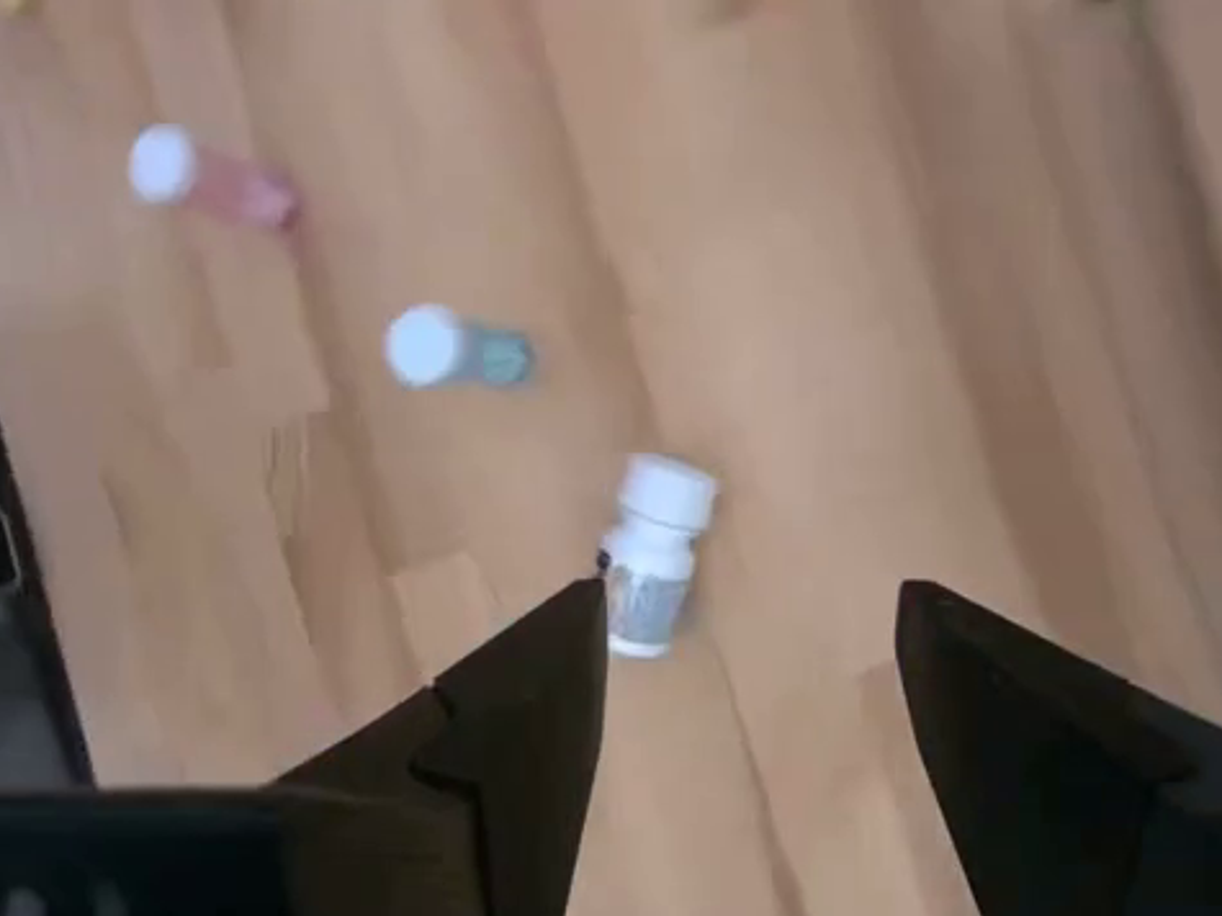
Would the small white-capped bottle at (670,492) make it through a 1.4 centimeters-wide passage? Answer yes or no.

No

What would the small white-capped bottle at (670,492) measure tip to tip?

7.4 centimeters

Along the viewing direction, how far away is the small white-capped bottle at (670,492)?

28.8 centimeters

